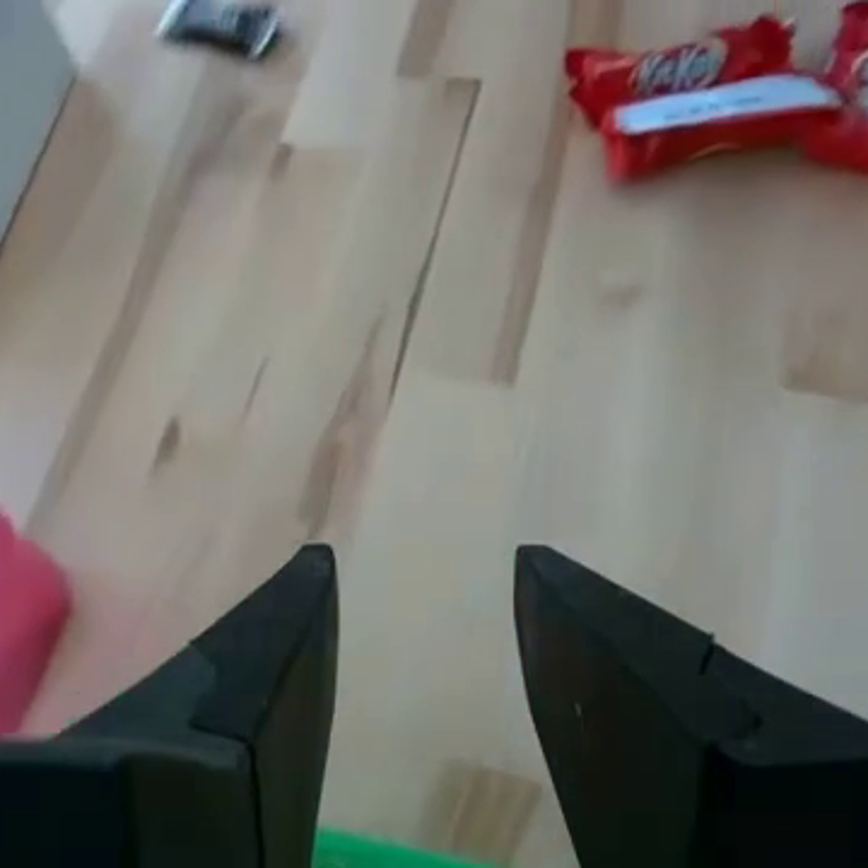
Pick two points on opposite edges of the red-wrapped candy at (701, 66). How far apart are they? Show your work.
True span ≈ 8.2 cm
Opposite edges: (571, 90), (789, 51)
Apparent span = √((789 - 571)² + (90 - 51)²) = 221 px
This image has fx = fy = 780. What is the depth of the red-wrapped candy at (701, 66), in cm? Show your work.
Depth = focal length × true span / apparent span = 780 × 8.2 / 221 = 28.9 cm
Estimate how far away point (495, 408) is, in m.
0.280
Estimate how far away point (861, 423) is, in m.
0.249
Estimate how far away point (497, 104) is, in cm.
34.3
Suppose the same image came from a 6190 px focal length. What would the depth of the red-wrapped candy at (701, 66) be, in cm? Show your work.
Depth = focal length × true span / apparent span = 6190 × 8.2 / 221 = 229.7 cm
